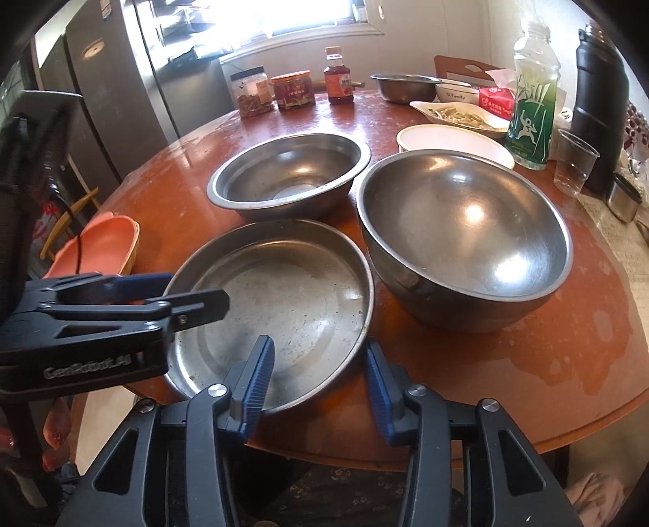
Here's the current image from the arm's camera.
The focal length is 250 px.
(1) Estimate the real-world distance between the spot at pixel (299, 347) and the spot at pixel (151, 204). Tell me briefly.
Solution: Just about 33.9 centimetres.
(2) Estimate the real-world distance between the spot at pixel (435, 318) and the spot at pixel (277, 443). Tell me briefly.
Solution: Just about 9.8 centimetres.
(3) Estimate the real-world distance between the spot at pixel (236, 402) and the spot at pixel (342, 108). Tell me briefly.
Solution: Just about 56.6 centimetres.
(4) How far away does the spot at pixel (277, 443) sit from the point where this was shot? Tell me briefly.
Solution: It's roughly 10.5 centimetres from the lens.
